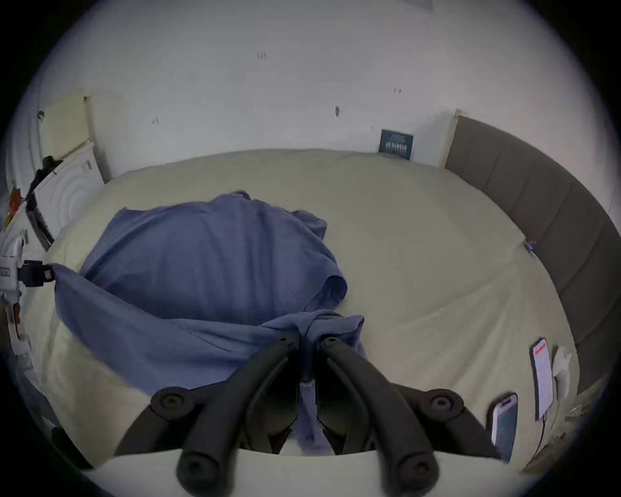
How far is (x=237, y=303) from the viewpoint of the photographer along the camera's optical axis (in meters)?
0.185

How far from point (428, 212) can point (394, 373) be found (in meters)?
0.358

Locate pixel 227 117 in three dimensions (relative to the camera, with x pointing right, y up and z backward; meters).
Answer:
(-0.393, 0.618, -0.664)

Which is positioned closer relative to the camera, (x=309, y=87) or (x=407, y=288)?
(x=407, y=288)

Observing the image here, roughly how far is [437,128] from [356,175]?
0.662 m

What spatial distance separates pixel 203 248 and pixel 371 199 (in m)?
0.353

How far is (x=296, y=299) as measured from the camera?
0.188 m

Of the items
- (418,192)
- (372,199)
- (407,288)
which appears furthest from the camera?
(418,192)

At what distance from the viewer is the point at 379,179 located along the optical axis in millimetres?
493

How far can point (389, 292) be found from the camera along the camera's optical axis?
0.228m

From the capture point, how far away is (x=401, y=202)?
15.58 inches

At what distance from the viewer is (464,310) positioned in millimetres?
197

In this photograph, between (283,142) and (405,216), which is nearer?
(405,216)

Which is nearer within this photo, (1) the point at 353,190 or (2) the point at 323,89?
(1) the point at 353,190

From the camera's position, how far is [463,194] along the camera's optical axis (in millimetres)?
458

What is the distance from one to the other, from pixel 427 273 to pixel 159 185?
82.1 centimetres

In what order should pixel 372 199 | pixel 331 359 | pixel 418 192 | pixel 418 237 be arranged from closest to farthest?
pixel 331 359 < pixel 418 237 < pixel 372 199 < pixel 418 192

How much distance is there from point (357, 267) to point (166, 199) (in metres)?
0.525

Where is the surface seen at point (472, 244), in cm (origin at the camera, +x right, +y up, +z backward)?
(34.1, 0.9, -28.9)

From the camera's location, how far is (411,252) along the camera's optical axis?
0.280 metres

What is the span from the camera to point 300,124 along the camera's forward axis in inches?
28.07

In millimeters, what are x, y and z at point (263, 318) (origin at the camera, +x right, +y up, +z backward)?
(-49, -72, -178)

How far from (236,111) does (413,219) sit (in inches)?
33.58
